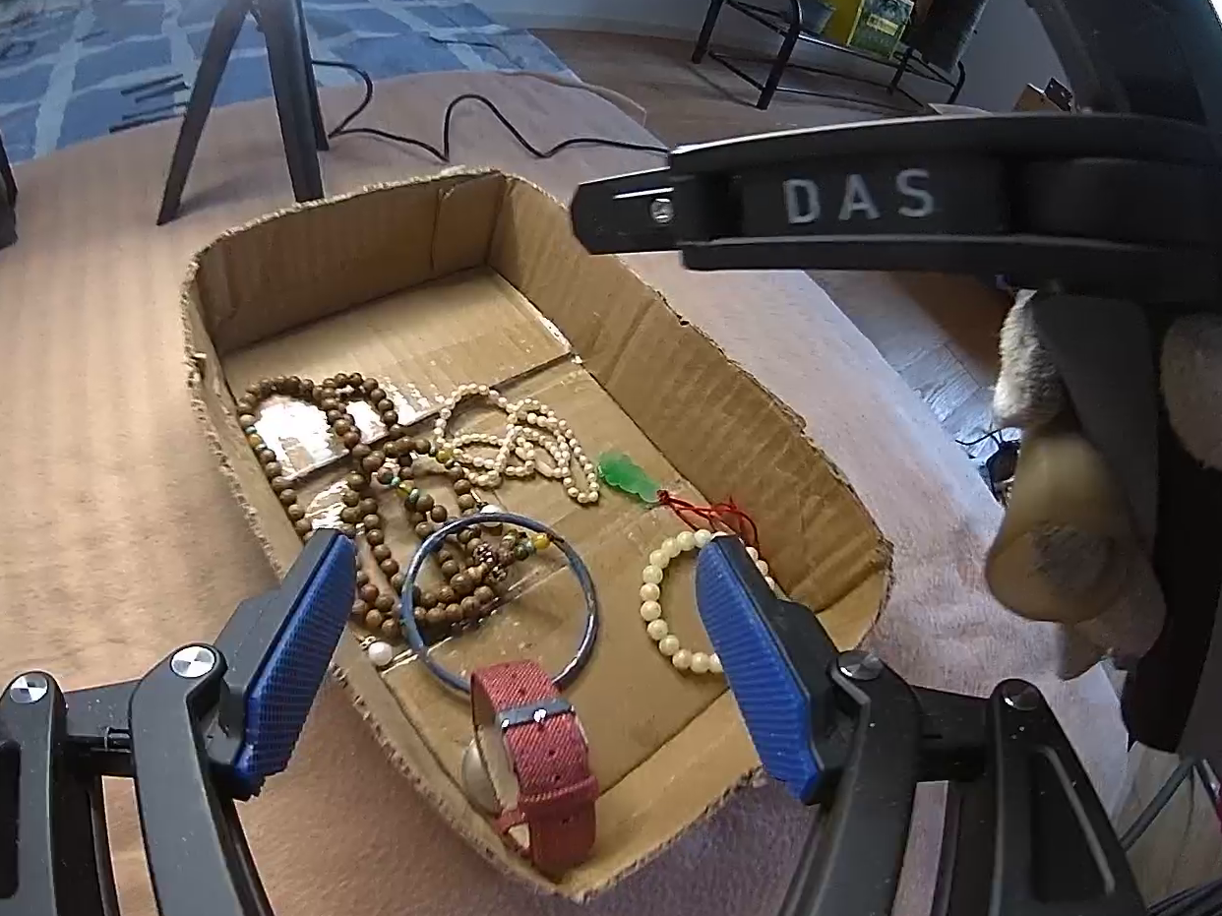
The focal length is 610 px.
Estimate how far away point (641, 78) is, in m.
1.506
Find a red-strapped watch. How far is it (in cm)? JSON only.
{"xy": [538, 760], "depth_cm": 12.8}
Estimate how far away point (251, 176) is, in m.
0.364
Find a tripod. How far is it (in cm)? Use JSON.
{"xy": [288, 74], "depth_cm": 26.8}
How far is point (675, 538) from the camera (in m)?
0.234
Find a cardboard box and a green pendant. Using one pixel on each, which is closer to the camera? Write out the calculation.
Cardboard box: at (754, 395), depth ≈ 22.9 cm
Green pendant: at (626, 474), depth ≈ 25.6 cm
Depths: 22.9 < 25.6
Closer: cardboard box
